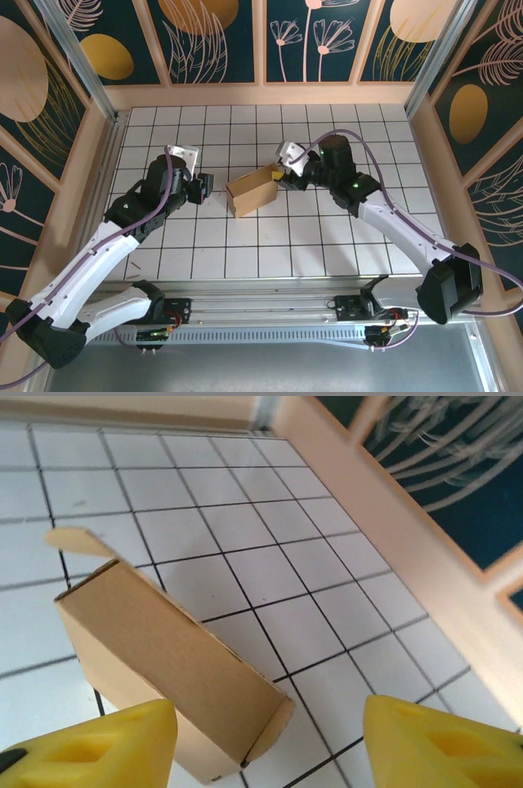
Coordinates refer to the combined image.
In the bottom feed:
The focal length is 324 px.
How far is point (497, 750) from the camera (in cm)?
6.1
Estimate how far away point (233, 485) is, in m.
0.576
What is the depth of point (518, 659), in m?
0.444
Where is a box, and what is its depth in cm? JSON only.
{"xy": [164, 667], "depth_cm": 19.3}
